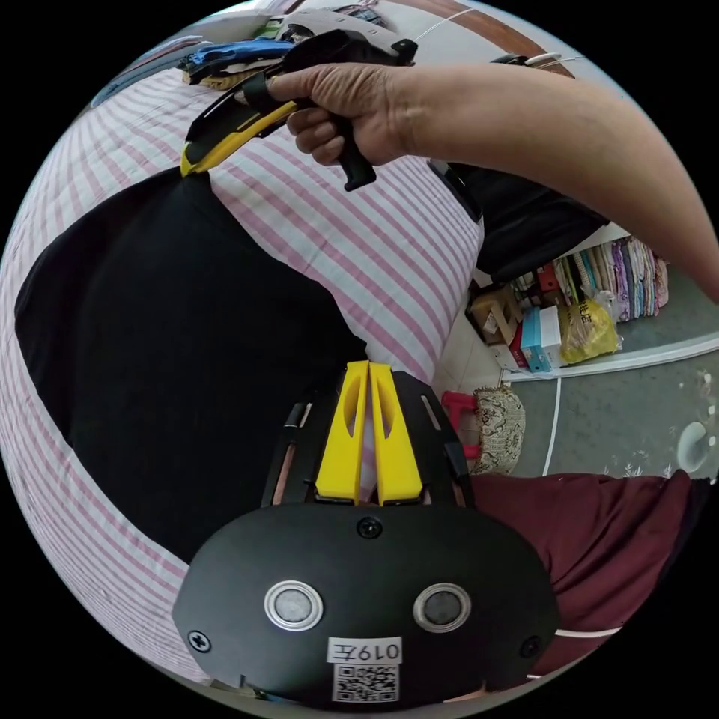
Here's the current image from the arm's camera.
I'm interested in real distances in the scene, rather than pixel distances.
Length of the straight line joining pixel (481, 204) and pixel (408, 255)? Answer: 38.2in
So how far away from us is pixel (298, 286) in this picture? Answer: 7.0in
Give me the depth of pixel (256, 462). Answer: 6.0in
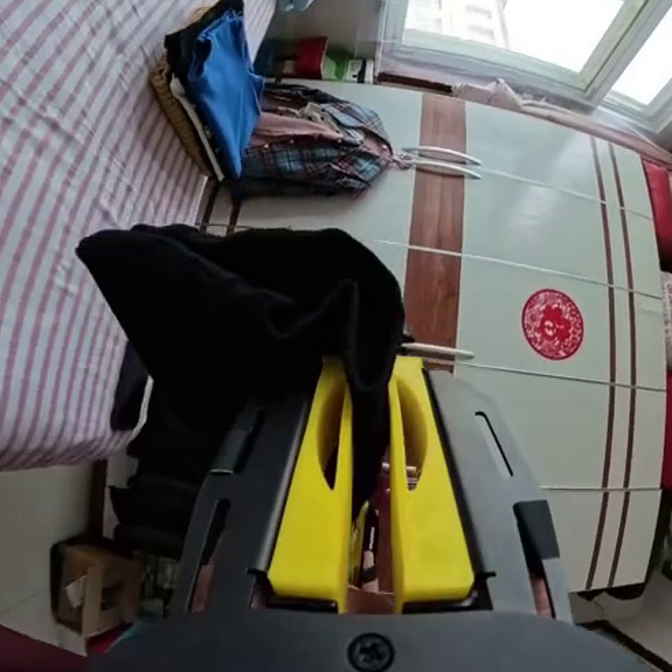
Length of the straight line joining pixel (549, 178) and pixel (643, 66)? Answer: 66.6in
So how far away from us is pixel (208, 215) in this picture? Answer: 68.1in
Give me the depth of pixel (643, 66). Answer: 75.6in
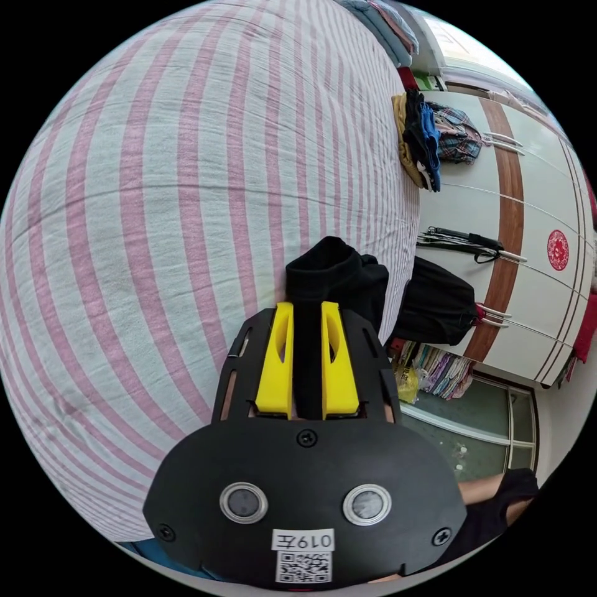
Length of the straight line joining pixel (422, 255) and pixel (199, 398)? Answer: 67.5in
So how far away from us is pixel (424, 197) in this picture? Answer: 43.6in
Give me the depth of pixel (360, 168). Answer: 9.7in
